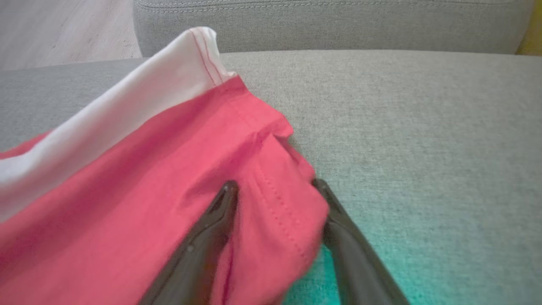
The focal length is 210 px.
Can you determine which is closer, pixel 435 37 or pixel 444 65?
pixel 444 65

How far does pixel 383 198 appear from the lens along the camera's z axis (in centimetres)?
9.7

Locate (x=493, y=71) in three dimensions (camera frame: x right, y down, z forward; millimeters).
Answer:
(160, -70, 140)

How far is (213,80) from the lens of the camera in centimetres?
12.0

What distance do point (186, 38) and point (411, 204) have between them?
0.446ft

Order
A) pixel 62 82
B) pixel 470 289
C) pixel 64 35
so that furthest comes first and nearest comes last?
pixel 64 35, pixel 62 82, pixel 470 289

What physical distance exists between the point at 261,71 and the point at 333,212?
4.46 inches

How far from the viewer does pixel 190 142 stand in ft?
0.37

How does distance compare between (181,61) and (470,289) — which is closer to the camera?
(470,289)

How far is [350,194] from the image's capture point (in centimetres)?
9.9

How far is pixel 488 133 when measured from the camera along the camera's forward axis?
0.11m

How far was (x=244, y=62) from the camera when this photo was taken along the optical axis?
160 mm

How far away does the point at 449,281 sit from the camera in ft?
0.27

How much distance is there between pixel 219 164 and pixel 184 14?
0.837 ft

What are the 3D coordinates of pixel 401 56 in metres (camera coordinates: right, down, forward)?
(0.097, -0.085, 0.153)

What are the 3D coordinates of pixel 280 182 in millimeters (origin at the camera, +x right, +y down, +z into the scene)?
(4, 6, 91)

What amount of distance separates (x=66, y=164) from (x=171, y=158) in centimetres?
4.5

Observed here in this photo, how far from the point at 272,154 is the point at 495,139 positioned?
12.3cm

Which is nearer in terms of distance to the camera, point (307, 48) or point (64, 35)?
point (307, 48)

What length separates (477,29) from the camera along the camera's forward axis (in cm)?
23.5

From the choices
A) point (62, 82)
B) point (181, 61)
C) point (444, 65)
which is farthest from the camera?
point (62, 82)

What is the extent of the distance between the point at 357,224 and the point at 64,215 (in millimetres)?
129

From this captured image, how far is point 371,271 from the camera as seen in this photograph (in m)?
0.06
